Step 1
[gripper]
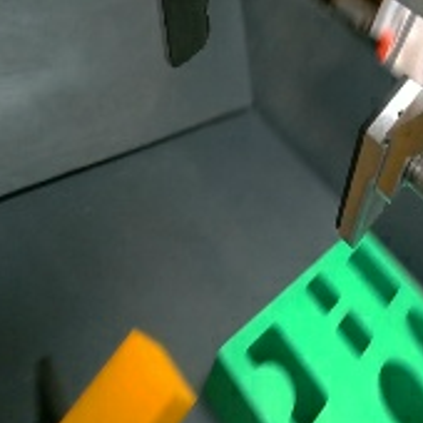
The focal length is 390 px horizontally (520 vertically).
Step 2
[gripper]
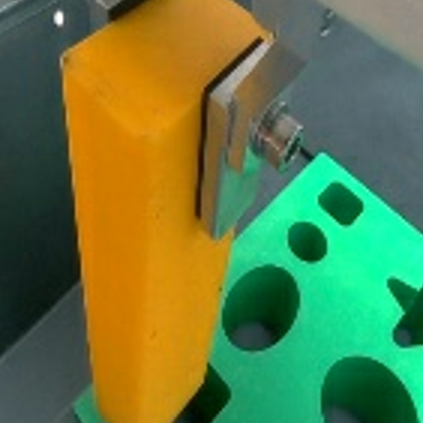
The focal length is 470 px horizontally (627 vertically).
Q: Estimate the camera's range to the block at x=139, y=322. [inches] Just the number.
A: 6.1
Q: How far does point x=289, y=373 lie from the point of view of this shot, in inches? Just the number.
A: 10.5
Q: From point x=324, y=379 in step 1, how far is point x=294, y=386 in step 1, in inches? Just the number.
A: 1.1
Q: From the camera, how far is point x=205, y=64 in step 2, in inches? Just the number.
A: 5.0
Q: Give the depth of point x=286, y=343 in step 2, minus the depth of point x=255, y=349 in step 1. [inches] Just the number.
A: -2.0
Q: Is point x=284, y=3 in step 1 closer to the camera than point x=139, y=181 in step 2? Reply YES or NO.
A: NO.
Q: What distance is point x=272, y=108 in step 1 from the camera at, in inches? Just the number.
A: 23.0
